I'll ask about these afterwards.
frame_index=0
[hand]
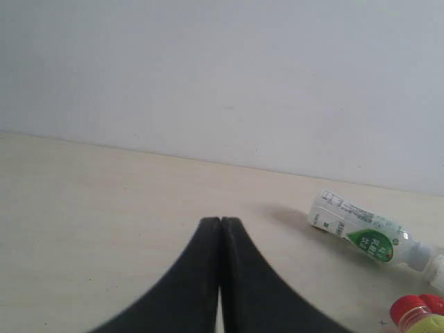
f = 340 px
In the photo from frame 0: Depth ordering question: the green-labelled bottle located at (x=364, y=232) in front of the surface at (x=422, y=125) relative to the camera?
yep
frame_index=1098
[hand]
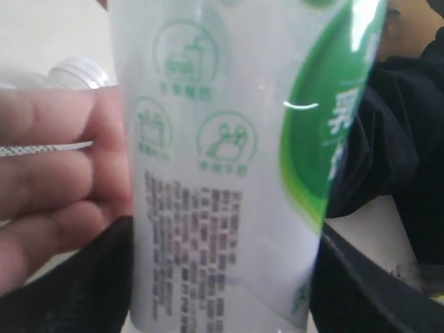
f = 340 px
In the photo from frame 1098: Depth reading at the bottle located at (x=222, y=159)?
roughly 2.8 in
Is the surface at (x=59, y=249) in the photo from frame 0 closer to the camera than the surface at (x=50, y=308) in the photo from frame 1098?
nope
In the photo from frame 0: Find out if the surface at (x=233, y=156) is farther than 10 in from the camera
yep
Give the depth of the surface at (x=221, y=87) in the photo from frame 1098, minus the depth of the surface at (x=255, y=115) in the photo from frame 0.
-24.6 in
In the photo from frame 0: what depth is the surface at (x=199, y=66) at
roughly 24.8 in
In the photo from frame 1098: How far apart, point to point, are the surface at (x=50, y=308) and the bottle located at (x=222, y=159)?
roughly 1.7 in
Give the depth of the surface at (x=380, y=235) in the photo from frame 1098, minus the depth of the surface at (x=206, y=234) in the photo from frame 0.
15.2 in
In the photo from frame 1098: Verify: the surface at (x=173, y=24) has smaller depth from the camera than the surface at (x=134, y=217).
yep
